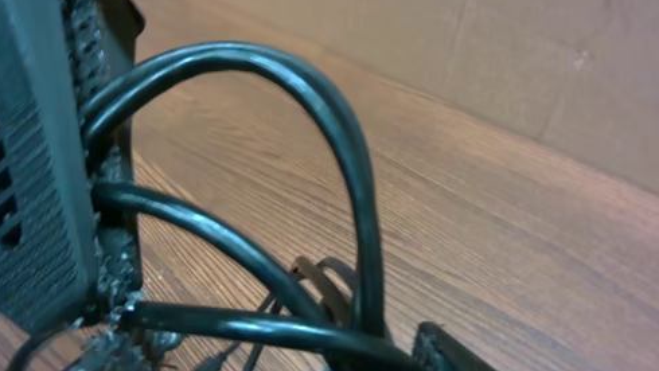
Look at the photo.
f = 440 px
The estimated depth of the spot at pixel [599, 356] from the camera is 37.7 cm.
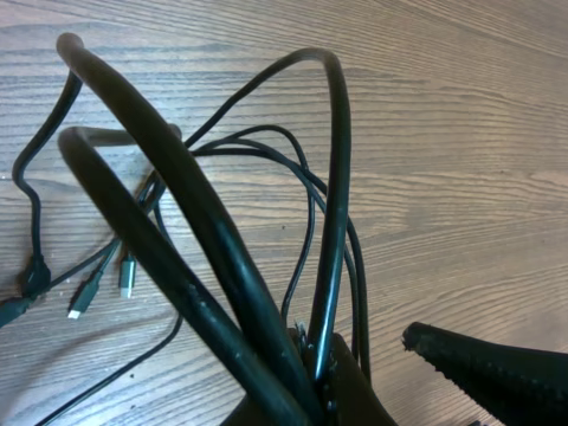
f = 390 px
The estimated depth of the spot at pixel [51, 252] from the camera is 30.8 cm.
